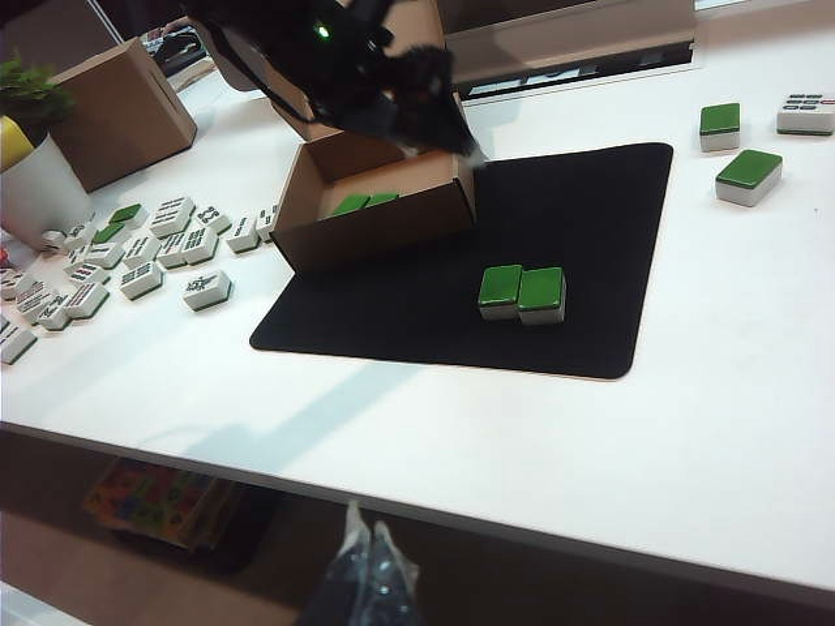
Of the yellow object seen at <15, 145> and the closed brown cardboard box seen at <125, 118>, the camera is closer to the yellow object.
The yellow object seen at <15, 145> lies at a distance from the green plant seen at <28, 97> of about eight centimetres.
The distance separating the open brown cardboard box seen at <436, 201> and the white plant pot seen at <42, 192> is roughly sixty-seven centimetres.
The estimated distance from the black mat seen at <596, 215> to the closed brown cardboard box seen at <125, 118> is eighty-three centimetres.
